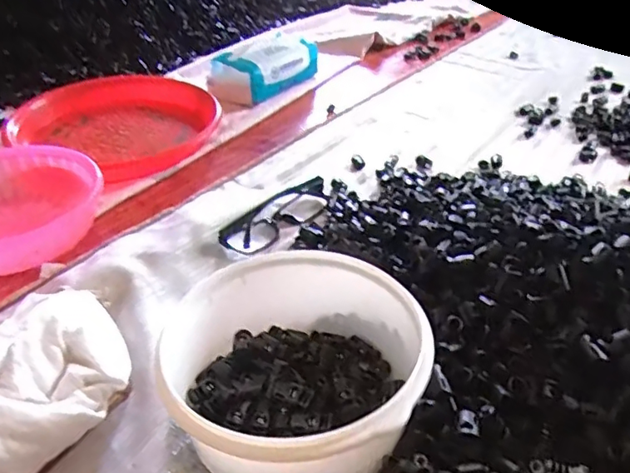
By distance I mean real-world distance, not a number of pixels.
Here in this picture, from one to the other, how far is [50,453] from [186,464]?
0.268 feet

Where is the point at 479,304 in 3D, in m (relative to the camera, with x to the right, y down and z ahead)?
(0.110, 0.045, 0.369)

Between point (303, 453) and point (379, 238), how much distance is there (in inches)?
9.08

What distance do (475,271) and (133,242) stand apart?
326 millimetres

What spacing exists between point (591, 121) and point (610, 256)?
44.5 cm

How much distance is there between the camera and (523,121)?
74.9 cm

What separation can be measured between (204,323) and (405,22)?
0.91m

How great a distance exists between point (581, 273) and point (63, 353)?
34.7 cm

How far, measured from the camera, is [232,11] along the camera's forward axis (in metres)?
1.12

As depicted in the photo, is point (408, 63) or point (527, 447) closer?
point (527, 447)

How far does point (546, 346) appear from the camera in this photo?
341mm

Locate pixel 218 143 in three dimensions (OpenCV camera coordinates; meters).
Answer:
(-0.126, -0.121, 0.725)

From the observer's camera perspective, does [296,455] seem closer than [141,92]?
Yes

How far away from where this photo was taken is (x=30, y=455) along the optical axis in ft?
1.06

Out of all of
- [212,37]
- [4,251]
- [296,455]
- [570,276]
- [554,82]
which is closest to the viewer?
[296,455]

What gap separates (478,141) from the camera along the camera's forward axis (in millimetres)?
712

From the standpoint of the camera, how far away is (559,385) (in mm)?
329

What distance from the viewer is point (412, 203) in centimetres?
48.9

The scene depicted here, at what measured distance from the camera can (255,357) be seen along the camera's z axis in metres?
0.39

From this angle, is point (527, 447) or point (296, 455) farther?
point (527, 447)

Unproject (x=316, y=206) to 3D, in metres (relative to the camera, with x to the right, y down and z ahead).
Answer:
(0.002, -0.031, 0.585)

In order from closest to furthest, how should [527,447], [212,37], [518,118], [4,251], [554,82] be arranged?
[527,447] < [4,251] < [518,118] < [554,82] < [212,37]

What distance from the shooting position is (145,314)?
0.46 metres
